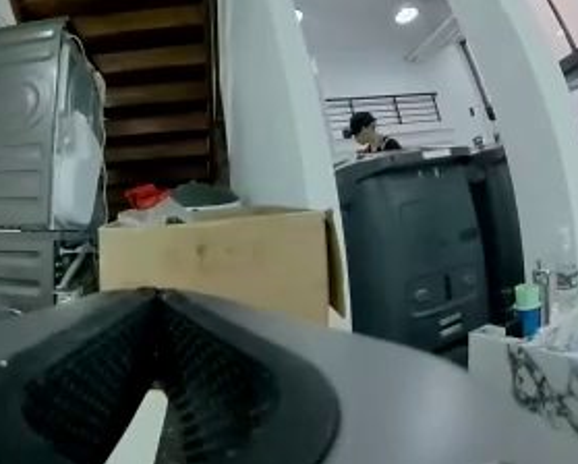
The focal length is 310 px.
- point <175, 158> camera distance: 7.7ft
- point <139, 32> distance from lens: 4.8ft
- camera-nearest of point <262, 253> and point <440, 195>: point <262, 253>
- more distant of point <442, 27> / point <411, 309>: point <442, 27>
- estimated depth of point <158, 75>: 5.9ft
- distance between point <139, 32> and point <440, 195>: 5.8ft
